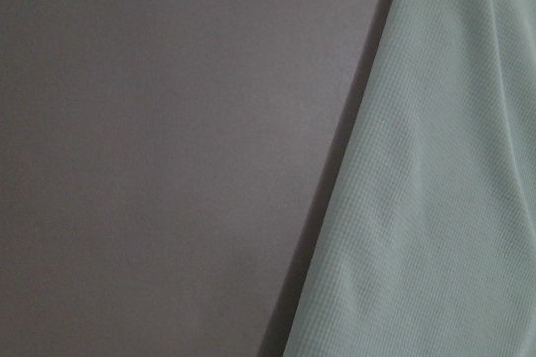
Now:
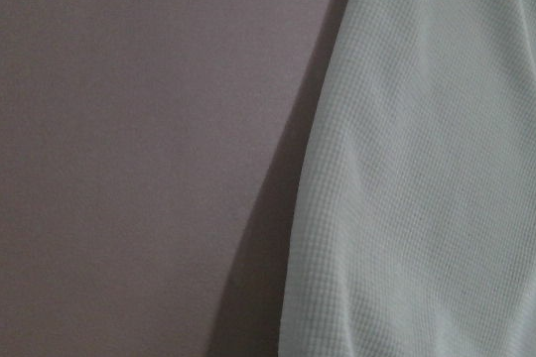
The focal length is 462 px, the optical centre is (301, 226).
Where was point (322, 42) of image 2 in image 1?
[326, 182]
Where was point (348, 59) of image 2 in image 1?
[350, 195]
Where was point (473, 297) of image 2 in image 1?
out of view
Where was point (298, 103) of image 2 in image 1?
[305, 240]
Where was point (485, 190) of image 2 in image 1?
[472, 295]
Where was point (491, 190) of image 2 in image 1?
[477, 295]
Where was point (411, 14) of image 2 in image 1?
[406, 146]
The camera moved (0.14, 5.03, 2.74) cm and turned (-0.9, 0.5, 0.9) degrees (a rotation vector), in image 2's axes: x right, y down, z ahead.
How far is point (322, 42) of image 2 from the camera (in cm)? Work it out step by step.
Match in image 1: (326, 182)
Lens distortion: small
Without the rotation = (326, 182) rotated by (0.9, -0.5, -0.9) degrees = (321, 174)
Parallax in y = 174 - 42 = 132 px
Pixels from centre = 174 - 226 = -52 px
Depth = (focal length × move down - pixels from centre × move ahead) / parallax = (462 × 5.03 - (-52) × 2.74) / 132 = (2323.86 - (-142.48)) / 132 = 2466.34 / 132 = 18.7 cm
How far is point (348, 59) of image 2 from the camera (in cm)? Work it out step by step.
Match in image 1: (350, 195)
Lens distortion: small
Without the rotation = (350, 195) rotated by (0.9, -0.5, -0.9) degrees = (345, 187)
Parallax in y = 187 - 59 = 128 px
Pixels from centre = 187 - 226 = -39 px
Depth = (focal length × move down - pixels from centre × move ahead) / parallax = (462 × 5.03 - (-39) × 2.74) / 128 = (2323.86 - (-106.86)) / 128 = 2430.72 / 128 = 19.0 cm
